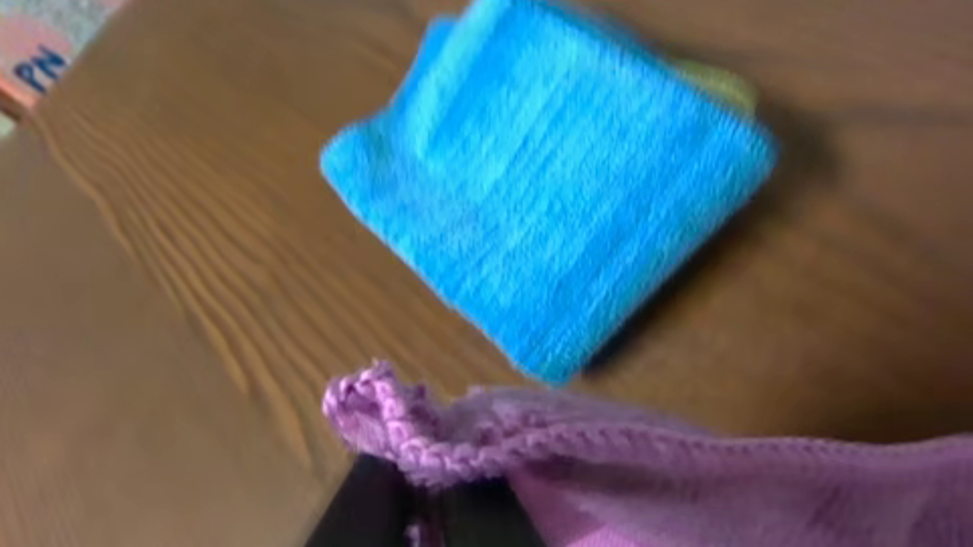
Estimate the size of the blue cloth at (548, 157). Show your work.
Real size ~ 12.3 cm
Opposite edges: (432, 288), (645, 50)
Apparent size = sqrt((645 - 432)**2 + (288 - 50)**2) = 319 px
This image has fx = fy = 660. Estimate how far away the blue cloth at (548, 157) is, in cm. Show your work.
Depth = focal length * real size / apparent size = 660 * 12.3 / 319 = 25.4 cm
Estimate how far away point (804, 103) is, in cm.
27.8
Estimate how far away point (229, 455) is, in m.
0.331
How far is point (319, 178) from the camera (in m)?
0.395
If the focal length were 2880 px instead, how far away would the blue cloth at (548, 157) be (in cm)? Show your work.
Depth = focal length * real size / apparent size = 2880 * 12.3 / 319 = 111.0 cm
